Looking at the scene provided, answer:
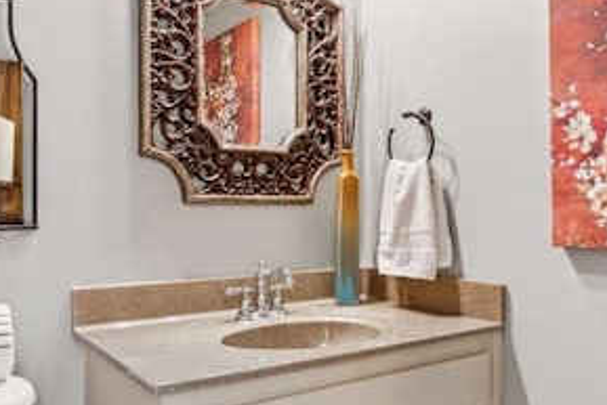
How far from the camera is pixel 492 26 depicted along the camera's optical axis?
1598 mm

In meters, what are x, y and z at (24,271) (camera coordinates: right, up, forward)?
(-0.65, -0.16, 1.39)

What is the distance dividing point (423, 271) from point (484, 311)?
19 cm

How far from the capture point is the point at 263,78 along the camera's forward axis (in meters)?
1.78

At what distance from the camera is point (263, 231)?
1.78 m

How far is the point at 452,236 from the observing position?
1.70m

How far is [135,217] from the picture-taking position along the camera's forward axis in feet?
5.08

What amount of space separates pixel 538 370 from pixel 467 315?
23cm

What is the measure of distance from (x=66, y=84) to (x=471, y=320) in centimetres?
119

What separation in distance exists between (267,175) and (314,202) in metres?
0.19

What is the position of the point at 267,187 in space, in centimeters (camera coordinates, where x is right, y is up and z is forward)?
(-11, 4, 177)

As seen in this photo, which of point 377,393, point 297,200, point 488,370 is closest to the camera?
point 377,393

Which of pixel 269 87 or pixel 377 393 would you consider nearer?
pixel 377 393

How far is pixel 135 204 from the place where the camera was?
5.07 ft

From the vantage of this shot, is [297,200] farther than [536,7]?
Yes

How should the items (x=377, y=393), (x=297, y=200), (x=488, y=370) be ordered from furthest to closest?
(x=297, y=200)
(x=488, y=370)
(x=377, y=393)

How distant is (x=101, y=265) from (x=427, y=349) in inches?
32.4

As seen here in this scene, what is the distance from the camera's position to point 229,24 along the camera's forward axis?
1710 millimetres

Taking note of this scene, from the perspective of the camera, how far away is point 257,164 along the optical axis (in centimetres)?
175

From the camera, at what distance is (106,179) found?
1.50 m

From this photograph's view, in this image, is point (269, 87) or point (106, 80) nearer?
point (106, 80)

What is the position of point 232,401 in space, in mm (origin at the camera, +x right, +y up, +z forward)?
(-134, -372, 1105)

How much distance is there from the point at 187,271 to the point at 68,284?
0.32 meters
